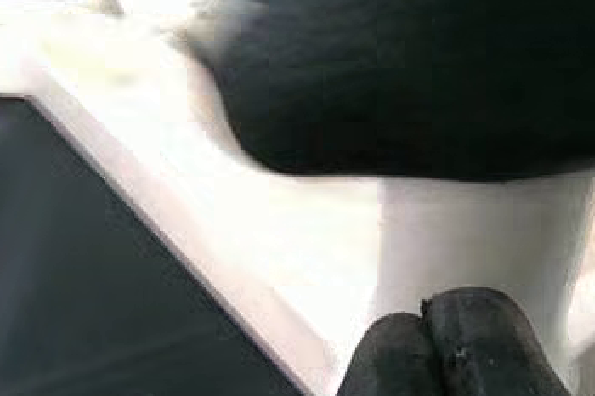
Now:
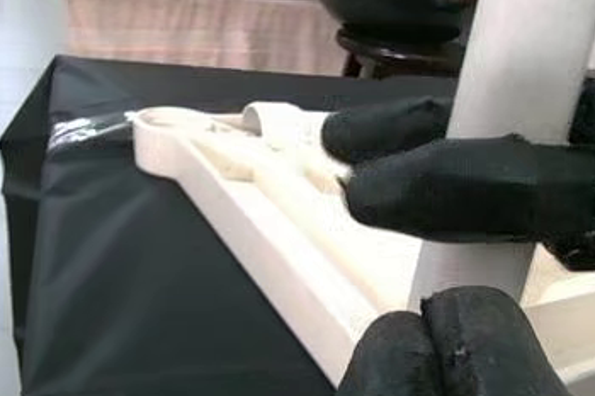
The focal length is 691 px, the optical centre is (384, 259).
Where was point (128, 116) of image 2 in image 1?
out of view
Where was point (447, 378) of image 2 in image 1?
on the gripper
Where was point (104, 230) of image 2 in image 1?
out of view
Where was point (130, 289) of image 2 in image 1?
out of view
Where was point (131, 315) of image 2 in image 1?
out of view
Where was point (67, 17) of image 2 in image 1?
out of view
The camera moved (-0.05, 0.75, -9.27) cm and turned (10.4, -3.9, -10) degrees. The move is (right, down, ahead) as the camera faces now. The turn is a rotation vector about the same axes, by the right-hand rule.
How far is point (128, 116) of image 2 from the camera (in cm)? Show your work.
Same point in image 1: out of view, so can't triangulate
Depth by eye ~ 50.4 cm
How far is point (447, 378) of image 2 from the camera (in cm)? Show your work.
Same point in image 1: it moves with the camera, so can't triangulate
Depth by eye ~ 7.4 cm
